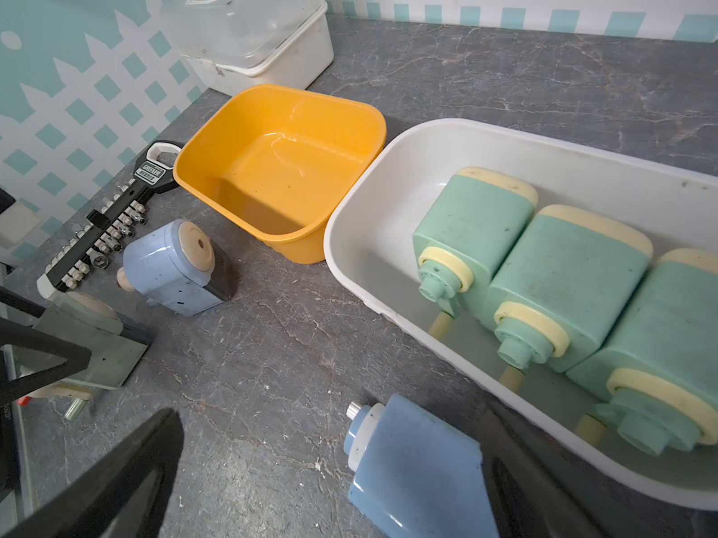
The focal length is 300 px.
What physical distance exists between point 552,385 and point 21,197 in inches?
30.16

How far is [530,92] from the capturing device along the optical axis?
34.3 cm

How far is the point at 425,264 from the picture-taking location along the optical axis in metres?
0.206

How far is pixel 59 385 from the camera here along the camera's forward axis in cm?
25.2

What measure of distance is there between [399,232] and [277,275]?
133 mm

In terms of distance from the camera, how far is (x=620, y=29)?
0.372 m

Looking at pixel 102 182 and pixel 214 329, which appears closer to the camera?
pixel 214 329

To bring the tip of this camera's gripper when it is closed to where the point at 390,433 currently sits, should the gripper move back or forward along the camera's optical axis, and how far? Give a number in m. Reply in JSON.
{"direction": "forward", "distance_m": 0.057}

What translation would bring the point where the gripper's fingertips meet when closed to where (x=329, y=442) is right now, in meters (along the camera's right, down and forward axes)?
(-0.013, 0.075, 0.135)

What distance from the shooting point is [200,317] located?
31.1cm

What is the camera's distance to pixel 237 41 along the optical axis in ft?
1.195

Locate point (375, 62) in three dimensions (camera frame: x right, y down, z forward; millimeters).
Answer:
(23, -288, 447)

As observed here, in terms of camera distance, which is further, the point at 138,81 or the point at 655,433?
the point at 138,81

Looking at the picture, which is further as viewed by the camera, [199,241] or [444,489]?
[199,241]

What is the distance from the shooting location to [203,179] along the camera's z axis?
0.374 m

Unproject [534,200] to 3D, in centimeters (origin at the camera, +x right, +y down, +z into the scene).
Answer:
(10.4, -3.9, 19.3)

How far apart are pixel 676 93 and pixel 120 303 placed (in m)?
0.617

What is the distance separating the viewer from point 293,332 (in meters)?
0.279

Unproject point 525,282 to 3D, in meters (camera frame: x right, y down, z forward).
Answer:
(0.088, 0.007, 0.173)

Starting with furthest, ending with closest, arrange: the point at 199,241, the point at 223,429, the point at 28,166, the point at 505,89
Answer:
the point at 28,166 → the point at 505,89 → the point at 199,241 → the point at 223,429

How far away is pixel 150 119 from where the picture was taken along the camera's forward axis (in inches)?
21.47

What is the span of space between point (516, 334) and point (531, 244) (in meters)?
0.049

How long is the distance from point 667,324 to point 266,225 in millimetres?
321

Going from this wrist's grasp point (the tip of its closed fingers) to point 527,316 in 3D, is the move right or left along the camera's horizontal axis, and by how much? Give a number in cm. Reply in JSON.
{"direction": "right", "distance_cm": 9.8}

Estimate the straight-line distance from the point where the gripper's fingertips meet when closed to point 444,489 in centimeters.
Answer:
7.6

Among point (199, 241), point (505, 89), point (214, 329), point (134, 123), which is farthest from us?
point (134, 123)

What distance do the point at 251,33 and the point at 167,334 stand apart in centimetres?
35.9
